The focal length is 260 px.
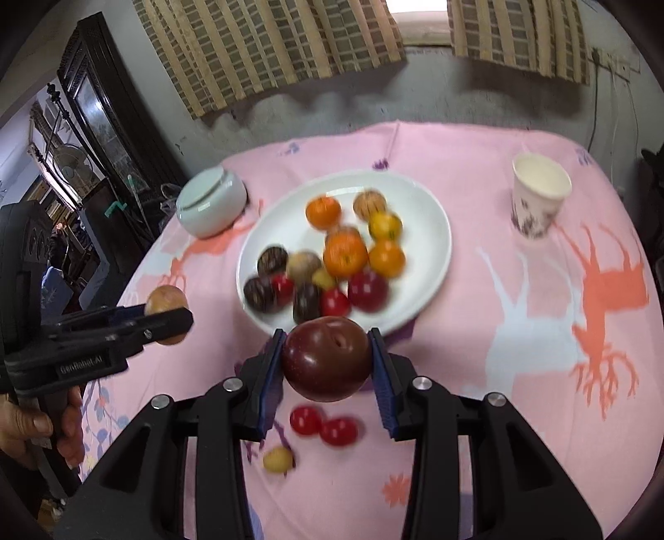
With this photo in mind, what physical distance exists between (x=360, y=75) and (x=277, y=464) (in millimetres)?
1007

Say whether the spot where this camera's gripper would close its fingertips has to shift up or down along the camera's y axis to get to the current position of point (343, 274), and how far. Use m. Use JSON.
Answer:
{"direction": "up", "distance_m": 0.034}

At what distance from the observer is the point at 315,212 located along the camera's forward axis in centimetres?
31.6

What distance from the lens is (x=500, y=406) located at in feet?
0.19

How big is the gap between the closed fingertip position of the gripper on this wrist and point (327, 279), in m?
0.14

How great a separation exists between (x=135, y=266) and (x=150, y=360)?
170.0 centimetres

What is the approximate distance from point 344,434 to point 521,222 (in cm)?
28.2

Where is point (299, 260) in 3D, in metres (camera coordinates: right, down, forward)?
(-0.032, -0.012, 0.282)

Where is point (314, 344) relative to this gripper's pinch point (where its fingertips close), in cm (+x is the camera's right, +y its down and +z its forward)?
(-0.7, -0.8, -3.1)

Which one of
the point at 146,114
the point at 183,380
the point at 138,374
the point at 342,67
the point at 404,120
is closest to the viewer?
the point at 183,380

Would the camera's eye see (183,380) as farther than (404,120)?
No

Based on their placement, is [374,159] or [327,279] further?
[374,159]

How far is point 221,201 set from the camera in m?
0.39

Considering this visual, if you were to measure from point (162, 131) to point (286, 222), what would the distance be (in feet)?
4.43

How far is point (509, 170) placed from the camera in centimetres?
29.0

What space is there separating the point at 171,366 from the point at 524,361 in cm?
41.6

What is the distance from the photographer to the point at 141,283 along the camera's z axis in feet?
1.34

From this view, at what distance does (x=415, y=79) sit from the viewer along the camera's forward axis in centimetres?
64.6

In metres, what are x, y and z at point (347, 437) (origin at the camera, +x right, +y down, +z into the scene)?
(0.015, 0.136, 0.177)

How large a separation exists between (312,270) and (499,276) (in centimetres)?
20.5

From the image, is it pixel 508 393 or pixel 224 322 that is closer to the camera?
pixel 508 393

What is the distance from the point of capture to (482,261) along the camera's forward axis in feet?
0.80

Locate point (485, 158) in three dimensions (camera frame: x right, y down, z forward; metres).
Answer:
(0.245, -0.178, 0.317)

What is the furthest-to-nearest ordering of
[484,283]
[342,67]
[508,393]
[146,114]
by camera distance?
[146,114] → [342,67] → [484,283] → [508,393]

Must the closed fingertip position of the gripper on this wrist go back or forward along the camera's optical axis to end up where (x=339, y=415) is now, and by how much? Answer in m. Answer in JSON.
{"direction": "forward", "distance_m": 0.077}

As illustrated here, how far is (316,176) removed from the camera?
404mm

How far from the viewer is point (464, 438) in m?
0.15
